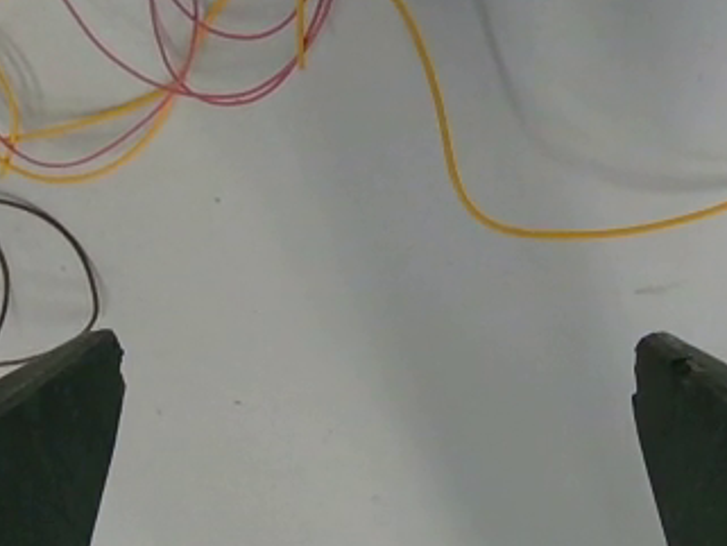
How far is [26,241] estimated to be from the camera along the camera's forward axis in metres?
0.337

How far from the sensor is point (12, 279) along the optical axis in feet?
1.148

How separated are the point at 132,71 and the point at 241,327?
0.331 feet

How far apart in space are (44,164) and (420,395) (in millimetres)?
154

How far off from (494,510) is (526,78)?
6.56 inches

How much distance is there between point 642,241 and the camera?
25.3 centimetres

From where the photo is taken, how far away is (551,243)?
0.263 m

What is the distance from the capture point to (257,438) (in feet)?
1.150

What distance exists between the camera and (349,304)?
11.83 inches

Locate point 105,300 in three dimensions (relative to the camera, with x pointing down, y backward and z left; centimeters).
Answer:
(1.0, -33.9, 9.8)

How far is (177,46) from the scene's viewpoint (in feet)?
0.885

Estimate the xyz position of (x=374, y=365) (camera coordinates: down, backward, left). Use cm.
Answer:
(3.2, -31.1, -0.4)

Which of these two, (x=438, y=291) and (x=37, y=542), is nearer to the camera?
(x=37, y=542)

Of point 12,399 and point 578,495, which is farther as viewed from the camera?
point 578,495

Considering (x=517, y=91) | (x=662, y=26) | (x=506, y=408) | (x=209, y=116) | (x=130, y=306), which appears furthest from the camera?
(x=130, y=306)

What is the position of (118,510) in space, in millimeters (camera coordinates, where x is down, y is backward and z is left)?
(108, -408, 111)

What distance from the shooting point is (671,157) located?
0.237 meters

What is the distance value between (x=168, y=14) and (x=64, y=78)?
4.9 centimetres

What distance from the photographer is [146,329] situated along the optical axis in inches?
13.36

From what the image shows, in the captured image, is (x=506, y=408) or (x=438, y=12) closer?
(x=438, y=12)

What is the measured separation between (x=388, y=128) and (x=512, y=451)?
0.125m

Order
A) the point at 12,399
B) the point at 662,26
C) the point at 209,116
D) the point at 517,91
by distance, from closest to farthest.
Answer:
the point at 12,399, the point at 662,26, the point at 517,91, the point at 209,116
